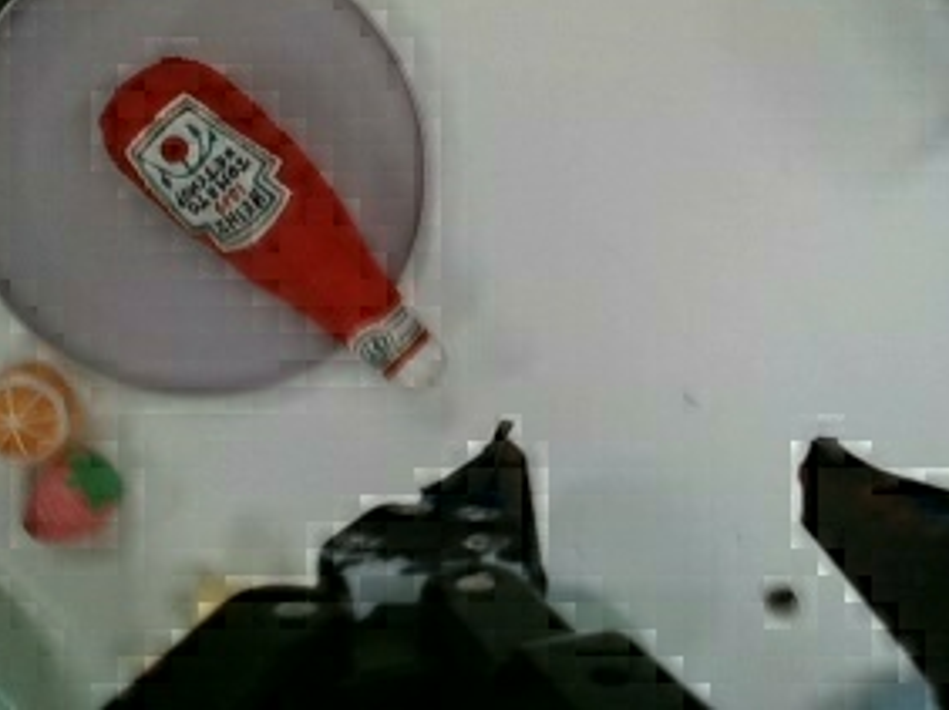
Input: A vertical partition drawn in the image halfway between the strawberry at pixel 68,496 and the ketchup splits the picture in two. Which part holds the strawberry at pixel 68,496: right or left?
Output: left
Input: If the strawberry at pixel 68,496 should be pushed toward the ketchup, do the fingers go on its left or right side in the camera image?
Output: left
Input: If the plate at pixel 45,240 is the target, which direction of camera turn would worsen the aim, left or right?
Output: right
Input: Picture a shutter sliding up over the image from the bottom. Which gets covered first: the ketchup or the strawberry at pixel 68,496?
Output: the strawberry
